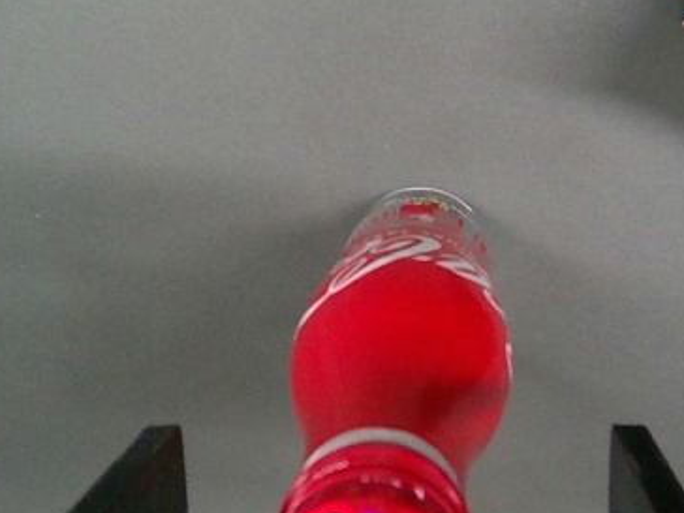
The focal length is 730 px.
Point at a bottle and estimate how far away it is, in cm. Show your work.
Pixel: (403, 339)
Opposite edges: (295, 406), (494, 431)
Size in pixels = sqrt((494 - 295)^2 + (431 - 406)^2) = 201 px
True size: about 4.2 cm
Distance = focal length * true size / size in pixels = 730 * 4.2 / 201 = 15.3 cm
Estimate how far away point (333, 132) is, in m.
0.272
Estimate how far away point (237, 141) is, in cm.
27.2
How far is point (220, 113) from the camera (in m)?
0.271
